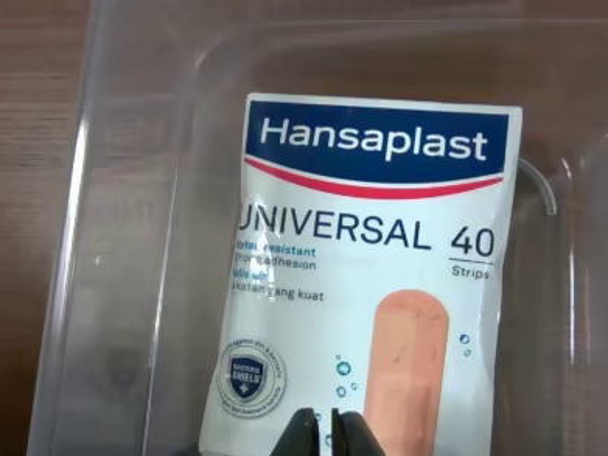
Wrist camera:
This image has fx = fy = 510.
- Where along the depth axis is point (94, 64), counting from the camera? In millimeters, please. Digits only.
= 222
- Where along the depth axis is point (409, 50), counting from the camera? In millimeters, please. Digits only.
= 197
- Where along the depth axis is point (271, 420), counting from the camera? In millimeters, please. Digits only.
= 137
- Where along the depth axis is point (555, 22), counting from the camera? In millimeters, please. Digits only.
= 188
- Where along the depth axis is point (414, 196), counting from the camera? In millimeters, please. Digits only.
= 136
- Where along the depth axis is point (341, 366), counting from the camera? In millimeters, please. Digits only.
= 134
